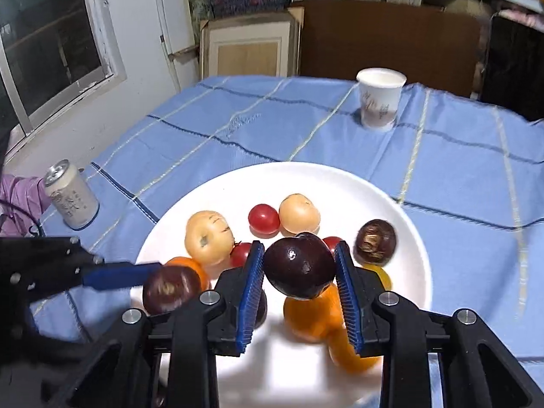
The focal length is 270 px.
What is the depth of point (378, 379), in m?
0.133
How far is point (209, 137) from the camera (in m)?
0.425
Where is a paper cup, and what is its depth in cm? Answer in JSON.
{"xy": [380, 85], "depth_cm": 34.3}
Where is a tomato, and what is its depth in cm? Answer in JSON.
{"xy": [263, 219], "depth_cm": 24.6}
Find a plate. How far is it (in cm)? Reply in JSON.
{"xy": [285, 384], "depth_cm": 15.5}
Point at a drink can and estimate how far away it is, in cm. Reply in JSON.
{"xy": [72, 197], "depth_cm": 26.4}
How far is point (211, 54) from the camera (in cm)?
135.9
